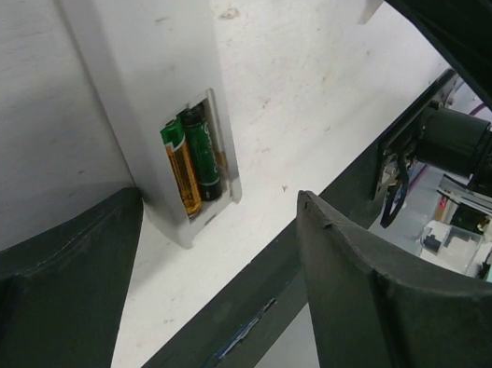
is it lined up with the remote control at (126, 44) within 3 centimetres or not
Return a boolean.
False

